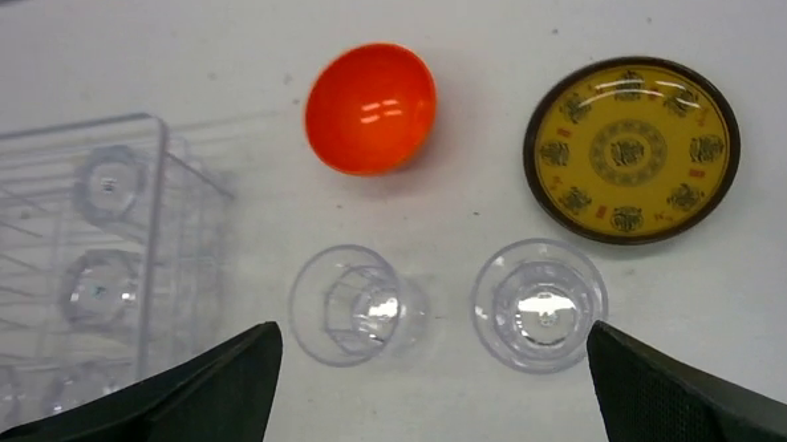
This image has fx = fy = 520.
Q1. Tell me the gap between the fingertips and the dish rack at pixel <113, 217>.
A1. 35.2 centimetres

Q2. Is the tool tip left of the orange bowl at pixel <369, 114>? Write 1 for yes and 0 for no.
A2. 0

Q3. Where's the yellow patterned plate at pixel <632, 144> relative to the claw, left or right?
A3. Right

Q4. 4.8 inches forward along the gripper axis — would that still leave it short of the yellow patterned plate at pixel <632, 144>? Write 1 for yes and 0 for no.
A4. 1

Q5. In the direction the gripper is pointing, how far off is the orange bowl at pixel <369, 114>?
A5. 29.8 centimetres

